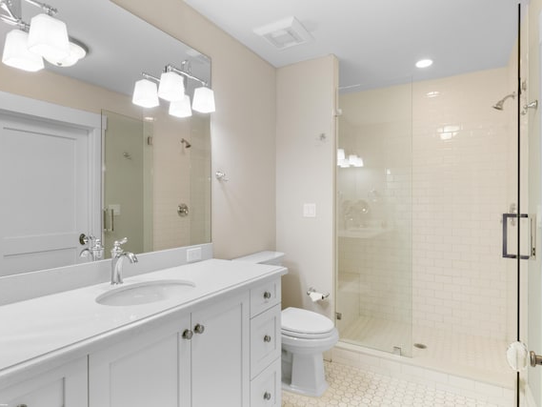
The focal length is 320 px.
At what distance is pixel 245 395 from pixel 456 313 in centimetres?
233

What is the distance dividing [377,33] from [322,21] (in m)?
0.43

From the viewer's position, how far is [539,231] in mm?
1547

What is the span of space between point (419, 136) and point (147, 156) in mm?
2523

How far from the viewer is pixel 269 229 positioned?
2.75m

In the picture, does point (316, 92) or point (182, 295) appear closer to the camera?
point (182, 295)

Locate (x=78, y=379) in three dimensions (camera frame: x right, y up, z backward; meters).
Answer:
(-0.53, -0.48, -0.90)

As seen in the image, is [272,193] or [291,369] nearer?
[291,369]

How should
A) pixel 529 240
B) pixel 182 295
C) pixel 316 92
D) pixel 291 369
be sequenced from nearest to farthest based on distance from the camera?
pixel 182 295 < pixel 529 240 < pixel 291 369 < pixel 316 92

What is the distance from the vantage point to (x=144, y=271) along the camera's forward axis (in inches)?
67.5

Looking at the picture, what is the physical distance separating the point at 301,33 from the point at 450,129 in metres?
1.73

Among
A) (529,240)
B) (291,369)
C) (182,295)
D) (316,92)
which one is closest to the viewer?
(182,295)

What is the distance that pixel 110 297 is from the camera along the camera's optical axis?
1.40m

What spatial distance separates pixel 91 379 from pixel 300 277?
6.32 ft

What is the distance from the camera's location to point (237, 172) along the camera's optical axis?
2.40 metres

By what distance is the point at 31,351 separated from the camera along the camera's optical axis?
83 centimetres

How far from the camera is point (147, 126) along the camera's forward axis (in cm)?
179

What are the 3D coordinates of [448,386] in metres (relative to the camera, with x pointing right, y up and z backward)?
(1.19, -1.22, -2.09)

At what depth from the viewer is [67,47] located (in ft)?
4.49

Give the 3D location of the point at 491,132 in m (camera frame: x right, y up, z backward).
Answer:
(1.97, 0.63, -2.76)

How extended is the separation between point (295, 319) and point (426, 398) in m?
0.96

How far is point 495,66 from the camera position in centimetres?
268

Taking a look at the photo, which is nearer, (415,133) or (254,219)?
(254,219)
